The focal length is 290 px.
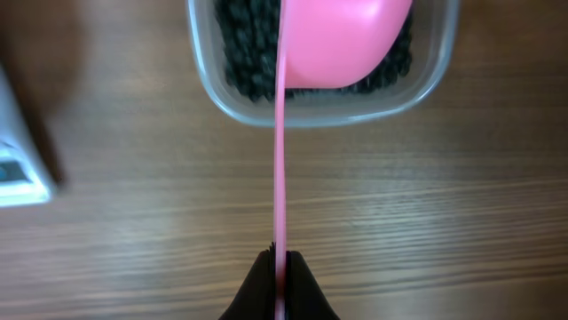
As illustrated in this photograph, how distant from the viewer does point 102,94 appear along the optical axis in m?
0.251

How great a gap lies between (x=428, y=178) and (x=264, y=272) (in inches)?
10.74

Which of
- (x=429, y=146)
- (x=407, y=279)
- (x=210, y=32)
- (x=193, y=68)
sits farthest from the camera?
(x=407, y=279)

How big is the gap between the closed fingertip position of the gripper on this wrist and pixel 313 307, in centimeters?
3.6

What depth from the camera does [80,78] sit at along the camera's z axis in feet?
0.805

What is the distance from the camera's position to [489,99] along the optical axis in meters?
0.270

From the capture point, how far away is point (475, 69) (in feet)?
0.852

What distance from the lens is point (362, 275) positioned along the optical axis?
0.342m

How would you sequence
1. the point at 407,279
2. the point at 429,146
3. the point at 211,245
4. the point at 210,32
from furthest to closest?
1. the point at 407,279
2. the point at 211,245
3. the point at 429,146
4. the point at 210,32

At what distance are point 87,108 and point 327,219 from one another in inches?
10.00

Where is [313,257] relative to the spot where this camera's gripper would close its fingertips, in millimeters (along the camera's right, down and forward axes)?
(38, 77, 234)

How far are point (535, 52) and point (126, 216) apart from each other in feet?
1.381

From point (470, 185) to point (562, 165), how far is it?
9.7cm

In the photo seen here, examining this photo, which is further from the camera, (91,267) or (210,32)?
(91,267)

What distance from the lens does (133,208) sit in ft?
0.964

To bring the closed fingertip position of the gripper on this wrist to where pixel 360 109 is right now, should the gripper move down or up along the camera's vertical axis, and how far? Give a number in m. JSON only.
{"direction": "up", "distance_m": 0.069}

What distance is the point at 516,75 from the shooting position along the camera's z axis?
263 millimetres

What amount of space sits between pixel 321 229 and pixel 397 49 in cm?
19.4

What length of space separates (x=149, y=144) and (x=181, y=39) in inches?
3.94

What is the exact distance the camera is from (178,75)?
0.815 feet

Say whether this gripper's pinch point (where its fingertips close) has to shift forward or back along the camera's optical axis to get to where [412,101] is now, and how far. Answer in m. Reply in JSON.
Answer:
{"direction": "forward", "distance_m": 0.097}

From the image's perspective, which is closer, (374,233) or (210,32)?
(210,32)

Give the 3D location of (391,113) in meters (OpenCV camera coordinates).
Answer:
(0.075, -0.031, 0.194)

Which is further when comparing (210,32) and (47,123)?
(47,123)

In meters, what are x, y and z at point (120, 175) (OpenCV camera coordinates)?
(-0.157, 0.016, 0.280)

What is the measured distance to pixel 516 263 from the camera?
13.75 inches

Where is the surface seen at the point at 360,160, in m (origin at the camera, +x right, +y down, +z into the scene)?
(0.079, 0.001, 0.287)
